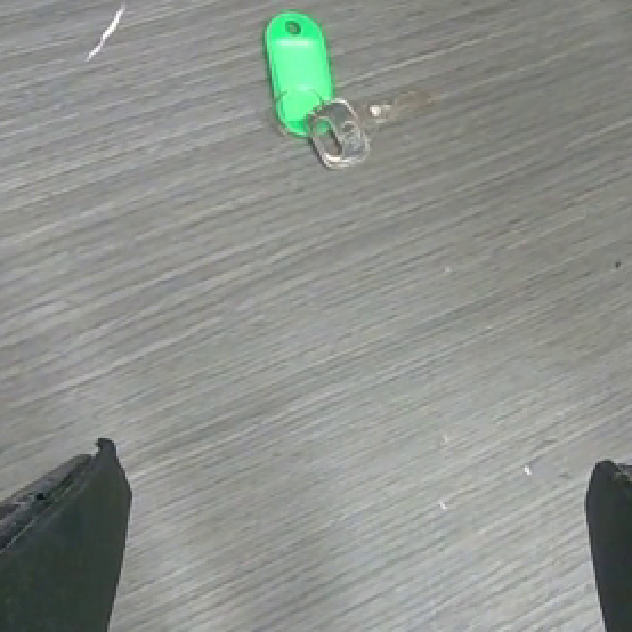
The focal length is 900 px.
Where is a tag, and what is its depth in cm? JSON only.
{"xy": [297, 55], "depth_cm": 32.6}
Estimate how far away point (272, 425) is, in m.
0.299
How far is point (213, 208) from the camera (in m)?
0.309
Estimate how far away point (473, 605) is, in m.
0.305
